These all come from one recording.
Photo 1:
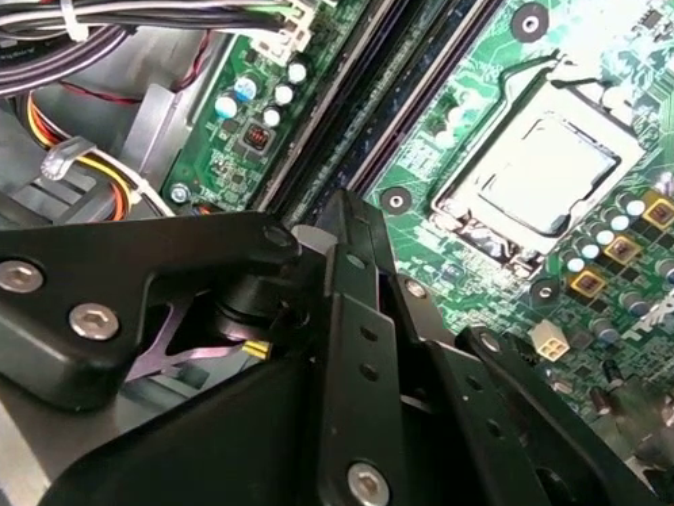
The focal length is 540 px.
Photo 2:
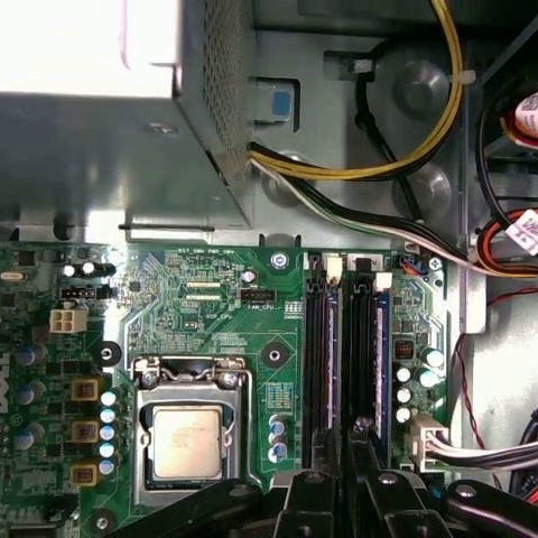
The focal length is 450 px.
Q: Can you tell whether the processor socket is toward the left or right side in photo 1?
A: right
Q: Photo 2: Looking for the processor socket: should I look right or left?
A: left
